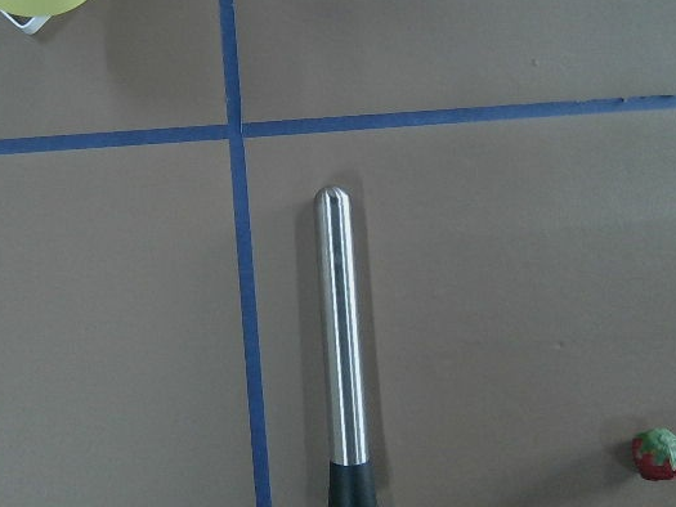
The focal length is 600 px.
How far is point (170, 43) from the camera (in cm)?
39.3
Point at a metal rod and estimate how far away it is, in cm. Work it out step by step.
Location: (332, 205)
Edge pixels: (330, 187), (350, 465)
Apparent span = √((350 − 330)² + (465 − 187)²) = 279 px
True span ≈ 17.4 cm
Depth = focal length × true span ÷ apparent span = 600 × 17.4 ÷ 279 = 37.4 cm
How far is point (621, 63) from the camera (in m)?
0.408
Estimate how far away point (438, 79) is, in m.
0.401
